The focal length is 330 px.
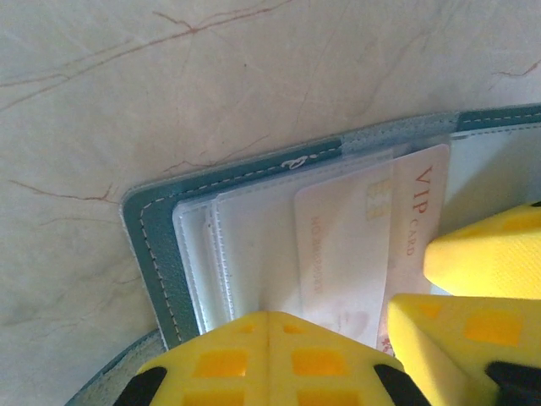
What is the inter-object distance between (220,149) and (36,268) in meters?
0.047

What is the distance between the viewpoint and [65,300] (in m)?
0.076

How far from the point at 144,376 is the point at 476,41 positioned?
128mm

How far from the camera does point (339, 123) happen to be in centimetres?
9.1

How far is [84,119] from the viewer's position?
0.064m

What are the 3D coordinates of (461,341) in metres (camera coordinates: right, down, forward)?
(0.039, 0.028, 0.066)

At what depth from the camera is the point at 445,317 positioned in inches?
2.93

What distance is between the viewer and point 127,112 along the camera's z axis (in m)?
0.067

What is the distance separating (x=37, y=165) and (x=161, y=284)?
0.036m

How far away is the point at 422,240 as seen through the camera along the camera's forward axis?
0.108 m

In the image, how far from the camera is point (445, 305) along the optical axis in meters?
0.078

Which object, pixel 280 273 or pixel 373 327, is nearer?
pixel 280 273

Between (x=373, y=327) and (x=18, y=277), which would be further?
(x=373, y=327)

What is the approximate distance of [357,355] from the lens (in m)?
0.066

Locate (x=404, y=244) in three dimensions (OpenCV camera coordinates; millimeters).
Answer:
(44, 13, 104)

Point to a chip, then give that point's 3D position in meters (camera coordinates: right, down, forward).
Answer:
[378,200], at (0.032, -0.001, 0.093)

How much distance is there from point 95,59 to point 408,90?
0.083 meters

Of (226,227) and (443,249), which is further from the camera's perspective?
(443,249)
